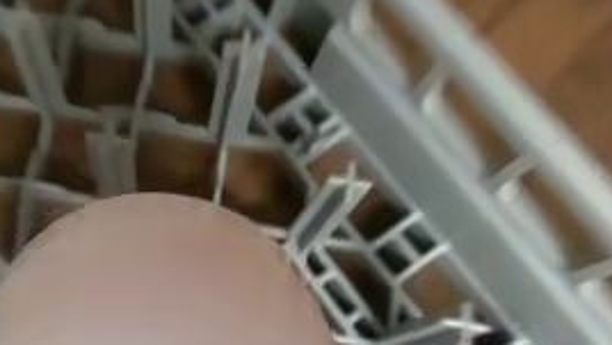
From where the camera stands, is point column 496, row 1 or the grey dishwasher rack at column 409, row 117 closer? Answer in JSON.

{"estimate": "grey dishwasher rack at column 409, row 117"}

